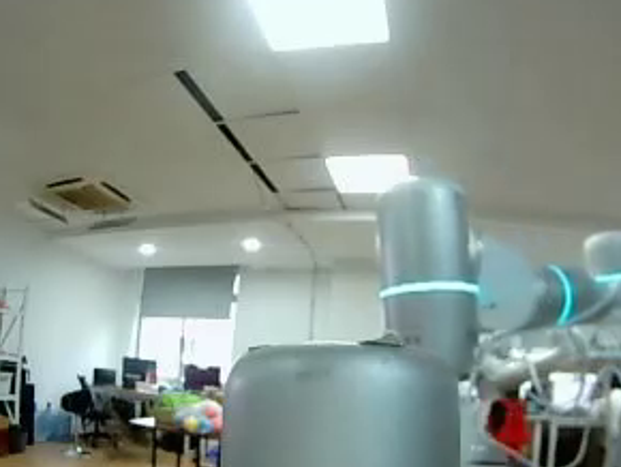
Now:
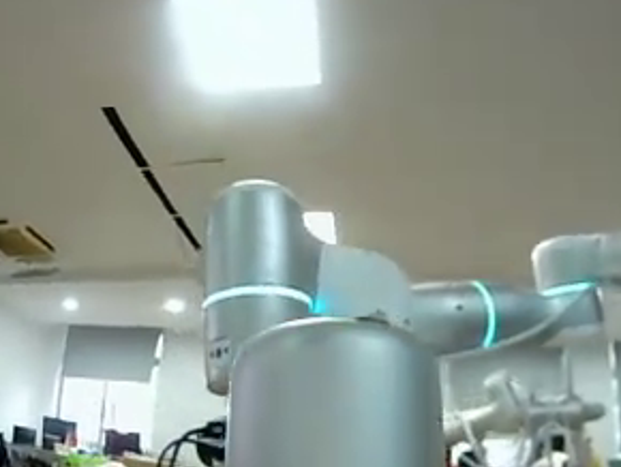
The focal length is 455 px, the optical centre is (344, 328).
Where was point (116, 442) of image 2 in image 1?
[196, 377]
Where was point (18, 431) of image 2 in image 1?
[98, 373]
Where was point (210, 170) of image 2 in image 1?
[285, 121]
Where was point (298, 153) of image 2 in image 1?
[370, 102]
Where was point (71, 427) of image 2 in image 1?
[151, 365]
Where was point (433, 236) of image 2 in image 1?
[503, 177]
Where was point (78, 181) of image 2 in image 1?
[153, 137]
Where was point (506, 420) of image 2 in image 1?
[568, 363]
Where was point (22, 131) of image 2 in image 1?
[93, 98]
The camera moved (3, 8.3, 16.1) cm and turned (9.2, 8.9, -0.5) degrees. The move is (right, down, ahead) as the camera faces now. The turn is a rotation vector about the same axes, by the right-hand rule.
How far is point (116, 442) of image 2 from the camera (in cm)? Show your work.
Same point in image 1: (196, 377)
Lens distortion: too large to triangulate
Estimated depth ~ 462.7 cm
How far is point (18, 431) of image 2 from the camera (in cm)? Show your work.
Same point in image 1: (98, 373)
Lens distortion: too large to triangulate
Estimated depth ~ 441.9 cm
